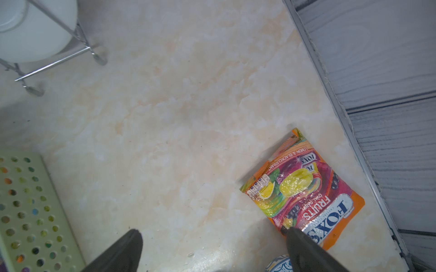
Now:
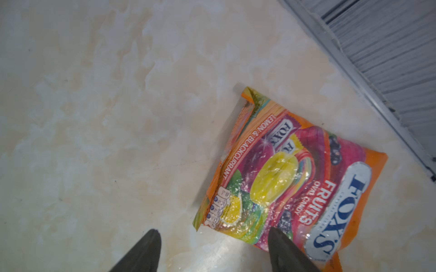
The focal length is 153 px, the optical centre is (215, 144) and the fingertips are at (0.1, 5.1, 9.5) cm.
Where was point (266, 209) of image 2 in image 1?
[286, 198]
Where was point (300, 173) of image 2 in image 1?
[312, 185]
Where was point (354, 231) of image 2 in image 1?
[332, 241]
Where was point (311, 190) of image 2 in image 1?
[315, 198]
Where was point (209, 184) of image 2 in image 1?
[256, 171]
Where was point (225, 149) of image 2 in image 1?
[272, 155]
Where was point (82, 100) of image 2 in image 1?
[204, 96]
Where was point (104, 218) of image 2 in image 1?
[185, 165]
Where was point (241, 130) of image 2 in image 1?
[287, 148]
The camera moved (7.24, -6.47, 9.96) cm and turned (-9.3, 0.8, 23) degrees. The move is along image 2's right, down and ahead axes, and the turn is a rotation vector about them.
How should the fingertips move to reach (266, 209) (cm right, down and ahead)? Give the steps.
Match in image 1: (286, 198)
Lens distortion: small
With the camera's turn undone = (286, 198) rotated by (9.3, -0.8, -23) degrees = (292, 142)
Disparity in y = 142 - 209 = -67 px
Pixels from centre = 142 - 144 = -2 px
Depth = (focal length * move down - pixels from centre * move ahead) / disparity = (153 * (-6.47) - (-2) * 9.96) / (-67) = (-989.91 - (-19.92)) / (-67) = -969.99 / (-67) = 14.5 cm
Right of the camera: about 4.9 cm
Down from the camera: about 5.7 cm
From the fingertips = (right, down, depth) - fingertips = (4.9, 5.7, 14.5) - (0.1, 5.1, 9.5) = (4.8, 0.6, 5.0) cm
Would closing now pinch that exact spot? no
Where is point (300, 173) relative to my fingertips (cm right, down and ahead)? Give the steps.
Match in image 1: (312, 185)
Lens distortion: small
With the camera's turn undone = (312, 185) rotated by (9.3, -0.8, -23) degrees = (311, 120)
Disparity in y = 120 - 173 = -53 px
Pixels from centre = 120 - 144 = -24 px
Depth = (focal length * move down - pixels from centre * move ahead) / disparity = (153 * (-6.47) - (-24) * 9.96) / (-53) = (-989.91 - (-239.04)) / (-53) = -750.87 / (-53) = 14.2 cm
Right of the camera: about 7.9 cm
Down from the camera: about 2.5 cm
From the fingertips = (right, down, depth) - fingertips = (7.9, 2.5, 14.2) - (0.1, 5.1, 9.5) = (7.8, -2.6, 4.7) cm
Would closing now pinch that exact spot? no
